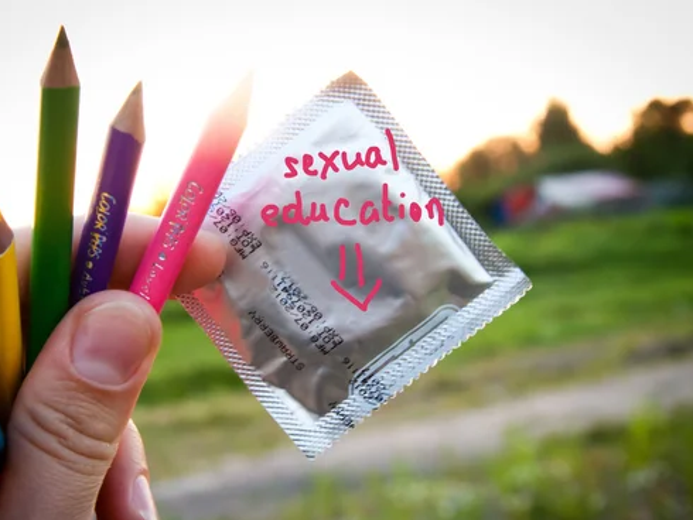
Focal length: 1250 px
The distance from the camera to the purple colored pencil at <109, 201> is 23.1 cm.
The distance from the camera to the colored pencil at <54, 197> is 22.3 cm.
The distance from the camera to the pink colored pencil at <191, 197> is 23.7 cm.
The distance from the camera to the condom wrapper is 25.6 cm.
The distance from the camera to the spot at <40, 351> is 24.0 cm.
